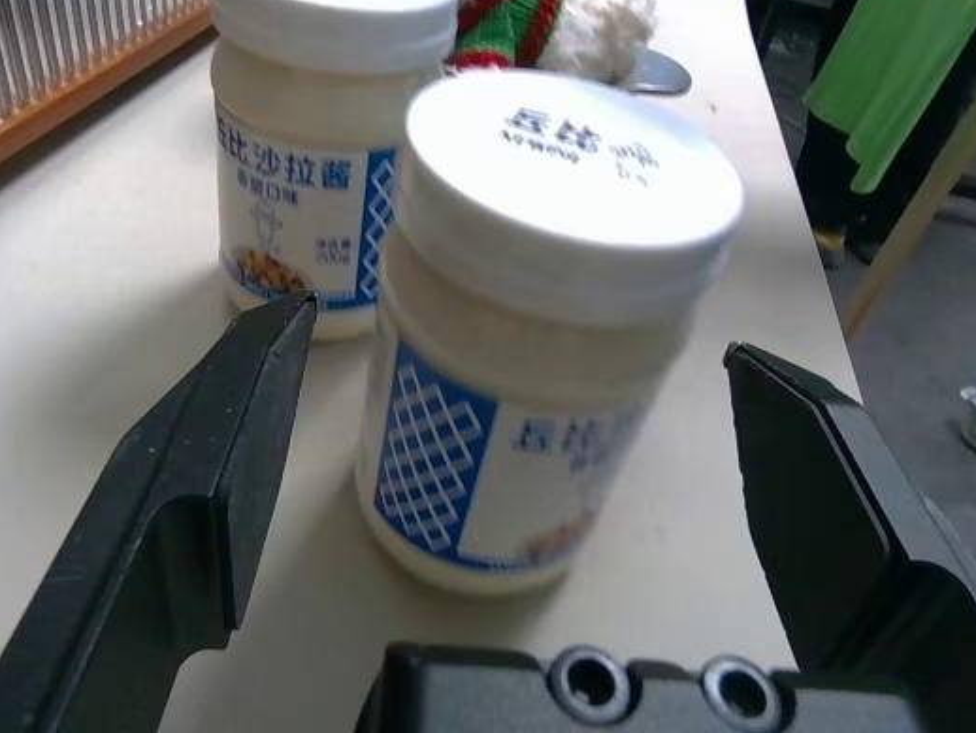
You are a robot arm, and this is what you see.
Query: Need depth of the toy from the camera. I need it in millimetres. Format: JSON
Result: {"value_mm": 337}
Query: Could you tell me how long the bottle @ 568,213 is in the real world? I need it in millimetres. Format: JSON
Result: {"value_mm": 116}
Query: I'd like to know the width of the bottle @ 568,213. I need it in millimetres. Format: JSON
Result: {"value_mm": 58}
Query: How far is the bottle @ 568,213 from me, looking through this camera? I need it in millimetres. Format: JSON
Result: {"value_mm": 121}
